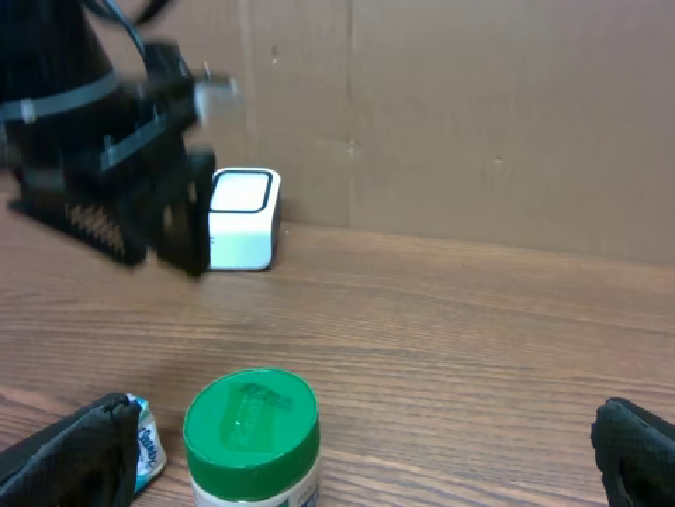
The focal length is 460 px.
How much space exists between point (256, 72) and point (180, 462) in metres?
0.476

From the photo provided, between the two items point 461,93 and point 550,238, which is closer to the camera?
point 461,93

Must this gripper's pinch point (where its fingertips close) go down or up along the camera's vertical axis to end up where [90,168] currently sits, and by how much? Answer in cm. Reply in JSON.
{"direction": "up", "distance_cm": 7.2}

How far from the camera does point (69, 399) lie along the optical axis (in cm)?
36.1

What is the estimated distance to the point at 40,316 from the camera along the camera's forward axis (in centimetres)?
46.5

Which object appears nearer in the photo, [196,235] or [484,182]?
[196,235]

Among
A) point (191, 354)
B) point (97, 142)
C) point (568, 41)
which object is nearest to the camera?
point (97, 142)

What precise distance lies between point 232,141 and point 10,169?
436 millimetres

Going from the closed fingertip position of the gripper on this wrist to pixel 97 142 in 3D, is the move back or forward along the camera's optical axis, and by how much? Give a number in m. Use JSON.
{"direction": "forward", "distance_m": 0.132}

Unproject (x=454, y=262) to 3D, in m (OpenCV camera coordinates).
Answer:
(0.148, 0.011, 0.560)

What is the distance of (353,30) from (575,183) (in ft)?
1.092

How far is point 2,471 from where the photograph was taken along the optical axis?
0.068m

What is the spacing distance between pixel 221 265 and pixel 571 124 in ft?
1.460

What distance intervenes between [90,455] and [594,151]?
58.8 centimetres

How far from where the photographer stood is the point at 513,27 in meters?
0.497

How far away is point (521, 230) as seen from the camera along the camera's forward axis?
590 millimetres

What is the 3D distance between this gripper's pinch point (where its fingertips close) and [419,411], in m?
0.265

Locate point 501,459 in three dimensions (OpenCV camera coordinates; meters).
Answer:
(0.111, 0.139, 0.298)

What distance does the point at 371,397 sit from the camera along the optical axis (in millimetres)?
355

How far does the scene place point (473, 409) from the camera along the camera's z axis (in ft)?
1.118

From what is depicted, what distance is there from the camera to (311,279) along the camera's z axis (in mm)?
523

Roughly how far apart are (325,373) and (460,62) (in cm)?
39.0

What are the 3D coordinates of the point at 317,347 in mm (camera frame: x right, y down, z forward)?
(-17, 84, 413)

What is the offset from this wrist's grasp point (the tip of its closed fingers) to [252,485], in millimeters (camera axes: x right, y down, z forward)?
(-45, 66, 106)

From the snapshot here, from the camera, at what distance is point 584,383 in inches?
14.20

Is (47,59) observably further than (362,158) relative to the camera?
No

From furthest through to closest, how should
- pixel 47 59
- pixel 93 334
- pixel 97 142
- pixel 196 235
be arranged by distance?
pixel 93 334
pixel 196 235
pixel 97 142
pixel 47 59
